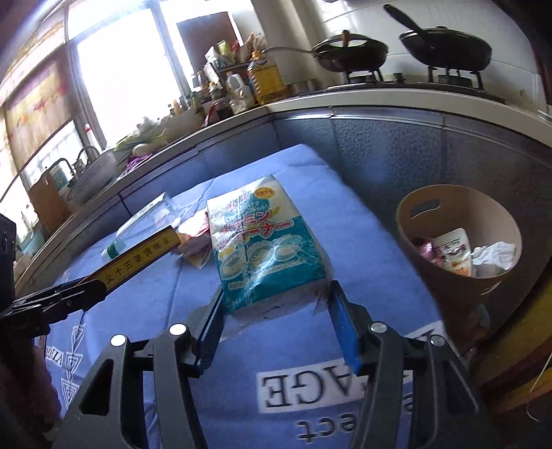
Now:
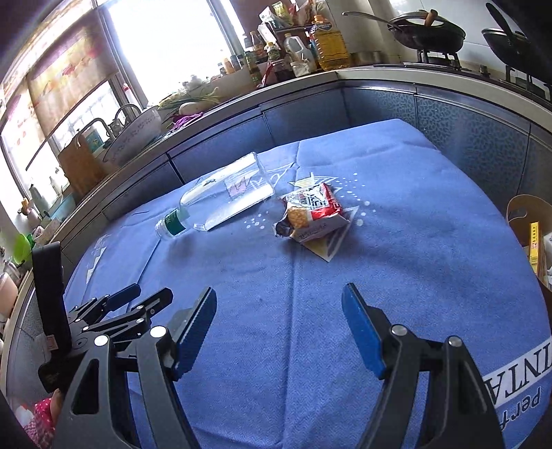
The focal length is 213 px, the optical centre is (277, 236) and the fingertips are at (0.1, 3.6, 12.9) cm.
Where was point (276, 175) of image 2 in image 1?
[185, 209]
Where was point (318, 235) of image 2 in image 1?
[194, 250]
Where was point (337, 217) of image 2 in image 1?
[203, 235]
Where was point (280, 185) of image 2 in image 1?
[185, 216]
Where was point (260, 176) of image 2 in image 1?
[176, 211]
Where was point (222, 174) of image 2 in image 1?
[141, 212]
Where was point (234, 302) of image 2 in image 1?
[141, 303]
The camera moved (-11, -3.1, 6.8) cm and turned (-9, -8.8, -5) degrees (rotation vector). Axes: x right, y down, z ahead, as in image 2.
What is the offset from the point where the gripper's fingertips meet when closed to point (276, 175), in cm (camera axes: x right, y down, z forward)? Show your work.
In image 1: (185, 209)
Lens distortion: too large to triangulate
Estimated depth ≈ 33.4 cm
Right of the camera = (x − centre x) × depth / focal length = (276 − 277) × 33.4 / 213 = -0.2 cm
Down from the camera = (y − centre y) × depth / focal length = (175 − 236) × 33.4 / 213 = -9.6 cm
From the fingertips = (right, down, depth) − fingertips = (-0.2, -9.6, 33.4) − (0.1, 3.6, 12.9) = (-0.3, -13.2, 20.5) cm
Between the fingers? no
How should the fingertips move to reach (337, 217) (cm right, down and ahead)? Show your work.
In image 1: (203, 235)
Lens distortion: small
Without the rotation = (203, 235) rotated by (9, 8.8, 5) degrees = (239, 197)
Disparity in x = 239 − 337 = -98 px
Pixels from centre = 239 − 277 = -38 px
Depth = (focal length × move right − pixels from centre × move ahead) / disparity = (213 × (-11) − (-38) × 6.8) / (-98) = (-2343 − (-258.4)) / (-98) = -2084.6 / (-98) = 21.3 cm
Right of the camera ≈ 6.1 cm
Down from the camera ≈ -2.0 cm
From the fingertips = (right, down, depth) − fingertips = (6.1, -2.0, 21.3) − (0.1, 3.6, 12.9) = (6.0, -5.6, 8.4) cm
Between the fingers? no
